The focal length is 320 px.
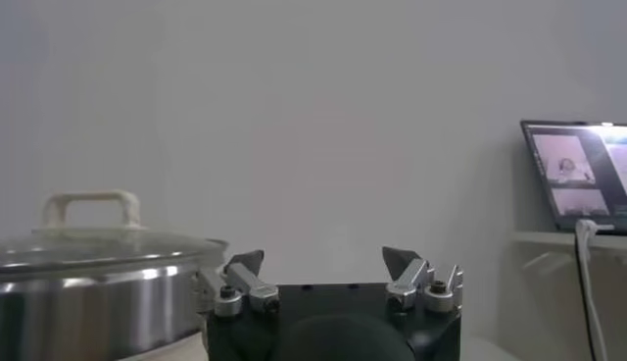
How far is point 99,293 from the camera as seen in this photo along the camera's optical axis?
0.232 meters

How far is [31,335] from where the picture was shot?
213 mm

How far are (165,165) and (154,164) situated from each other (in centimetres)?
2.2

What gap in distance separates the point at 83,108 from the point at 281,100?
1.329 feet

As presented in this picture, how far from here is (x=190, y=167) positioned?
67.0cm

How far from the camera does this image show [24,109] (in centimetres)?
64.2

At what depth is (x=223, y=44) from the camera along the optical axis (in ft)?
2.263

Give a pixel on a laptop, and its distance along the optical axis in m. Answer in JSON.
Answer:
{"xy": [579, 175], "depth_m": 0.651}

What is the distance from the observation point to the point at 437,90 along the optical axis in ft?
2.359

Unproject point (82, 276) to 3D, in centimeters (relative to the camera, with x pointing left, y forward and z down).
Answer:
(16.6, 22.7, 6.4)

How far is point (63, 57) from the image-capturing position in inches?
25.77

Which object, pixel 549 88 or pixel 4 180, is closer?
pixel 4 180

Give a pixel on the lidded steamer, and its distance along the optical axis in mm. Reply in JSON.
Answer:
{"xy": [98, 283], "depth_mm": 232}

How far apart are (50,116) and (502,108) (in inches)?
37.99

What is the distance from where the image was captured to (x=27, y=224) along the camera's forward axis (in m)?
0.636

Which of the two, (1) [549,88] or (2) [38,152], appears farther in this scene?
(1) [549,88]

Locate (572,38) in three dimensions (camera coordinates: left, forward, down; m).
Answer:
(-0.612, 0.761, -0.351)

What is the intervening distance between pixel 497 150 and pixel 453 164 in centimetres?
10.8
